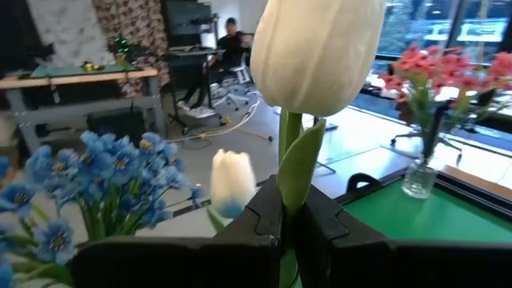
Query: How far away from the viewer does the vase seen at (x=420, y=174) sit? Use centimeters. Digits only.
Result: 66.1
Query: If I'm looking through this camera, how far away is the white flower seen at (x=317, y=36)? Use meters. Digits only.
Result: 0.070
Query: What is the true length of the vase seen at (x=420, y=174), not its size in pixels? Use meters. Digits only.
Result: 0.100
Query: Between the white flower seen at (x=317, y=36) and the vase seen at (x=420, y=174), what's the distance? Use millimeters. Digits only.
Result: 721
